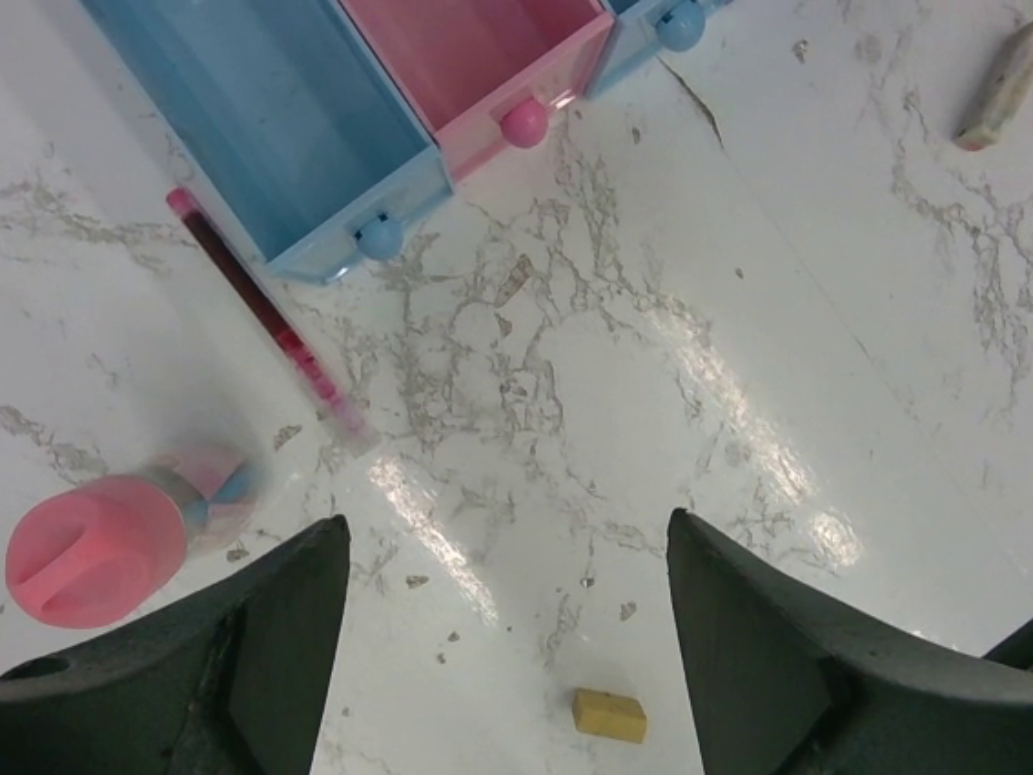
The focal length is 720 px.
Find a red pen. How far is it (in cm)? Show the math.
Position in the image: (181, 199)
Edges: (174, 190), (368, 445)
Size in the image = √((368 − 174)² + (445 − 190)²) = 320 px
Physical size ≈ 14.0 cm
Distance from the camera = focal length × physical size / size in the image = 720 × 14.0 / 320 = 31.5 cm
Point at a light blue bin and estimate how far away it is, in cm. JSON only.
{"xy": [274, 92], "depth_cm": 30.9}
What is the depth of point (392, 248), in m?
0.28
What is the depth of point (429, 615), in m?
0.34
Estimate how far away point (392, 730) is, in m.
0.35
